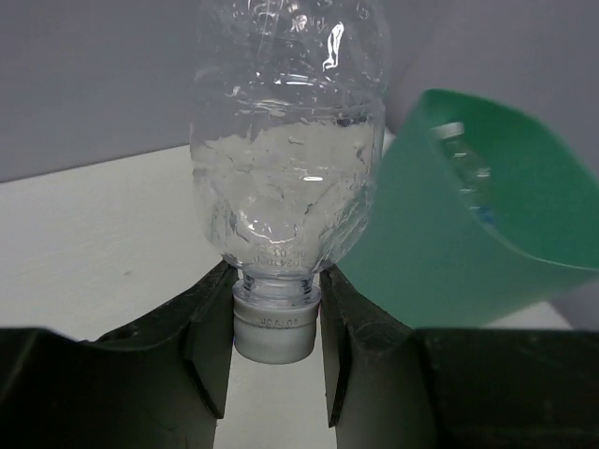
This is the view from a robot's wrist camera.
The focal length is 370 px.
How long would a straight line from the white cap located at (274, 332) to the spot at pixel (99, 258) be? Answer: 37.1 cm
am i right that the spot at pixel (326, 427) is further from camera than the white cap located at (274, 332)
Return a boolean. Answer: true
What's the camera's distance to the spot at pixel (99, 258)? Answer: 40.9 cm
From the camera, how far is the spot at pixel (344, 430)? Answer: 8.3 cm
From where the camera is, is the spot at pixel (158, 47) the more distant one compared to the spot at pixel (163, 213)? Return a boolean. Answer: false
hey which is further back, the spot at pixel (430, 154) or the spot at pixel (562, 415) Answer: the spot at pixel (430, 154)
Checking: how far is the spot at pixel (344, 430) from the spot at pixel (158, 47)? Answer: 43.5 cm
